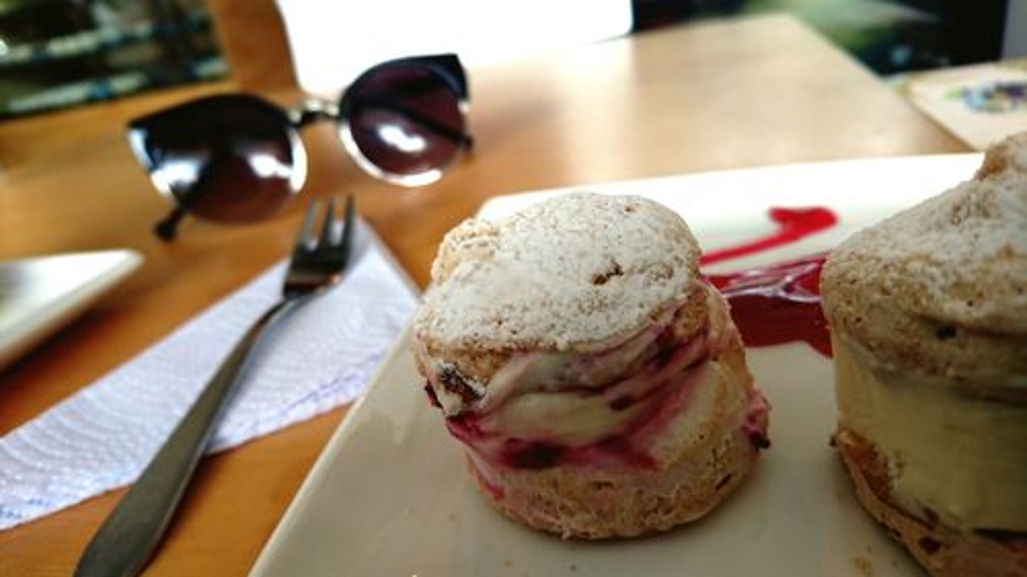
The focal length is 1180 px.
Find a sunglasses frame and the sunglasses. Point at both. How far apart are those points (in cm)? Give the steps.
Sunglasses frame: pixel (305, 120), depth: about 45.9 cm
Sunglasses: pixel (272, 148), depth: about 45.3 cm
Gap in the image plane: about 1.7 cm
Depth gap = 45.9 - 45.3 = 0.6 cm
Distance = sqrt(gap in the image plane^2 + depth gap^2) = sqrt(1.7^2 + 0.6^2) = 1.8 cm
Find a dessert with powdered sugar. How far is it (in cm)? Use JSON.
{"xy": [590, 366], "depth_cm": 24.1}
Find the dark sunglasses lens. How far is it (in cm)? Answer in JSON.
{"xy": [222, 157], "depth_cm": 45.1}
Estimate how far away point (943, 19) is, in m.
0.583
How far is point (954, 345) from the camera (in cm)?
22.0
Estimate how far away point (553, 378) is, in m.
0.243
